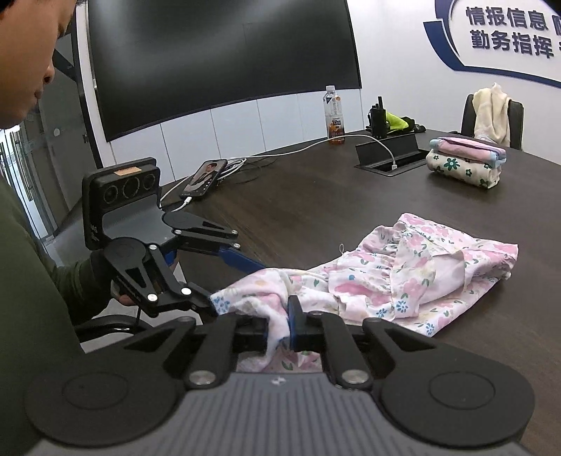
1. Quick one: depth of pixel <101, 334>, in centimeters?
Roughly 42 cm
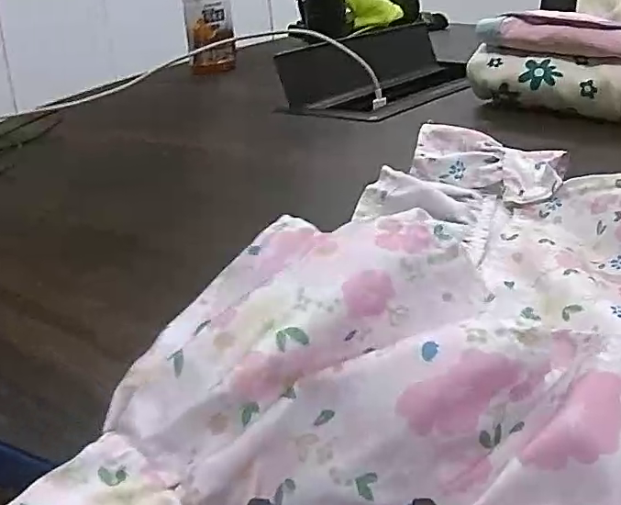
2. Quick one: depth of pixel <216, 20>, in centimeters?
Roughly 88 cm
